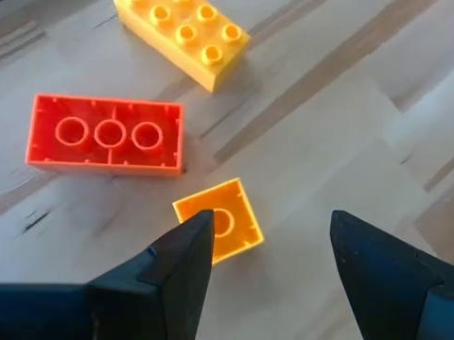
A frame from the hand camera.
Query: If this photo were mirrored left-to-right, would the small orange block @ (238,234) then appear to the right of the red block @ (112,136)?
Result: No
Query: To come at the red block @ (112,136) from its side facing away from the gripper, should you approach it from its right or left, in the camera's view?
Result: Left
